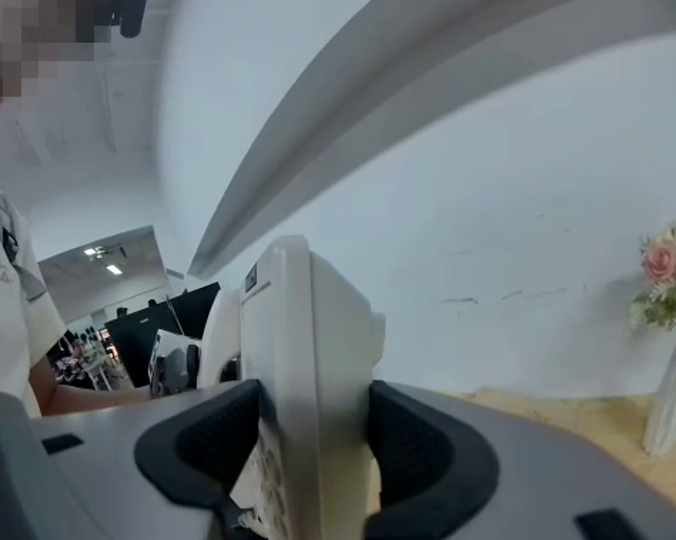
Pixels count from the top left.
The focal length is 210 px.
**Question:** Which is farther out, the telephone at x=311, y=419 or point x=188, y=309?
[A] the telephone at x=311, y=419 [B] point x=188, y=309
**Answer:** B

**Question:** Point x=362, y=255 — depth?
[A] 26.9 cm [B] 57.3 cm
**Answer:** B

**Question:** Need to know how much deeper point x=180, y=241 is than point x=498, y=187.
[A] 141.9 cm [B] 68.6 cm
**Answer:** A

